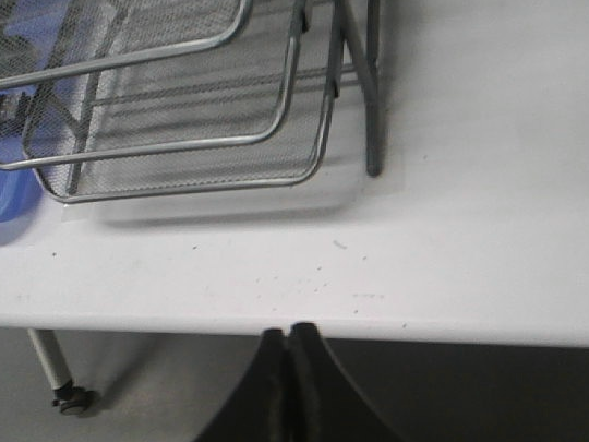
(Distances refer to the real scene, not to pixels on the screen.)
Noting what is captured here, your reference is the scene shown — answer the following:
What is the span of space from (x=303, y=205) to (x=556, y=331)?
0.183 meters

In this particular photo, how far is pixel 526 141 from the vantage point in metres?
0.357

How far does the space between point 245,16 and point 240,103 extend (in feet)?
0.658

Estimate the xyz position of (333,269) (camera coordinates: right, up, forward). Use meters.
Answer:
(0.026, -0.033, 0.367)

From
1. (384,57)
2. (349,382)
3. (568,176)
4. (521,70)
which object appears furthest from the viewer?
(384,57)

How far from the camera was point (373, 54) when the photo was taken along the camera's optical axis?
1.354 feet

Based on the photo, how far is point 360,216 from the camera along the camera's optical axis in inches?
14.82

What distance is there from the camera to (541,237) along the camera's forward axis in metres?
0.326

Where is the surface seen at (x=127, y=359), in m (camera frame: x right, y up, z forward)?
(-0.416, -0.344, 1.333)

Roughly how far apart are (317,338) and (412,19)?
0.391 metres

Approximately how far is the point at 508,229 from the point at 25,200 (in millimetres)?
423

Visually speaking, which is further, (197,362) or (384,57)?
(197,362)

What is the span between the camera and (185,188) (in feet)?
1.260

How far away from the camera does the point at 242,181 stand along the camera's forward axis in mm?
368

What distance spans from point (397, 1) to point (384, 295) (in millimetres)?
253

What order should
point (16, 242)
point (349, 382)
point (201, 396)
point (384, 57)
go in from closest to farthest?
point (349, 382) < point (384, 57) < point (16, 242) < point (201, 396)

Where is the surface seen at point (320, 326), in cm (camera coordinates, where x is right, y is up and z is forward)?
(1.7, -7.0, 35.3)

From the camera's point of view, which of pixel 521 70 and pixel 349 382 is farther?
pixel 521 70

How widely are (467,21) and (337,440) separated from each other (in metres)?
0.410

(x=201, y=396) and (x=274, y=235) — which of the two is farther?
(x=201, y=396)

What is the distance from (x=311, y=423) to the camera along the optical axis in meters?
0.076

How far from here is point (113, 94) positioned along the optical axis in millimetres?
519

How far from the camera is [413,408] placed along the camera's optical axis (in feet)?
3.325
